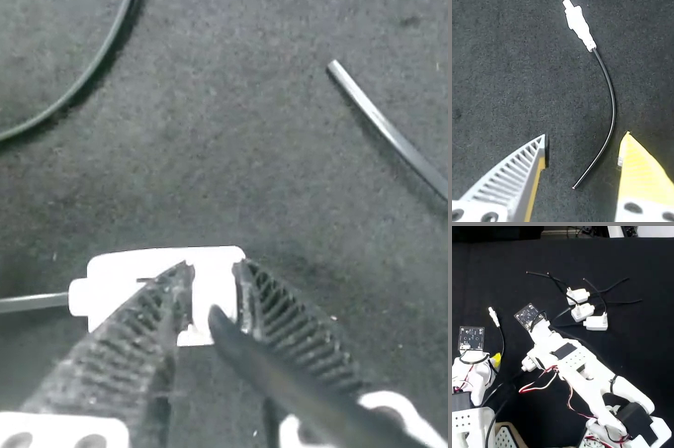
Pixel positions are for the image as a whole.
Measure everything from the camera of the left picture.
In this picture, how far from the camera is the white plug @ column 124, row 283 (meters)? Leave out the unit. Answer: 0.139
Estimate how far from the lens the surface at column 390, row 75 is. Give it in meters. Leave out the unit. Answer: 0.154
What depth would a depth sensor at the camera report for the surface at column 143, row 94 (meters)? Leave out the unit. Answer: 0.157
